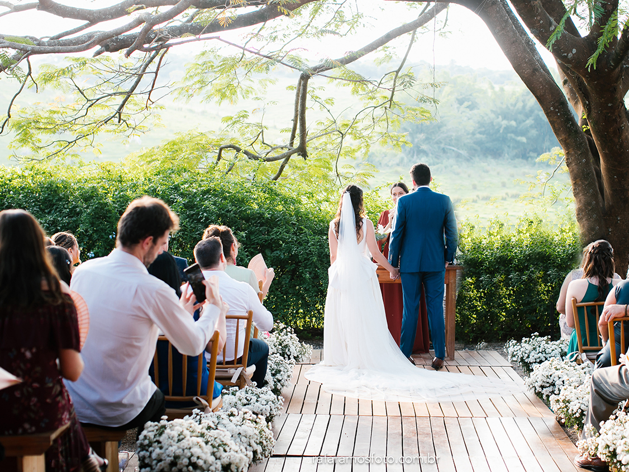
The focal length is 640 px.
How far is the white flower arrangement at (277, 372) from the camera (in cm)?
558.2
